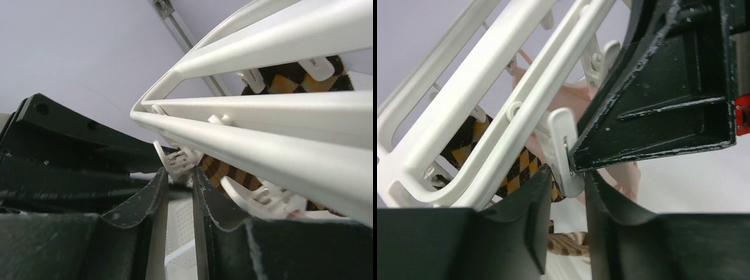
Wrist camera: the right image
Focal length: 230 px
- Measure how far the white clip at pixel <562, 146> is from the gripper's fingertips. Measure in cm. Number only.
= 2.5
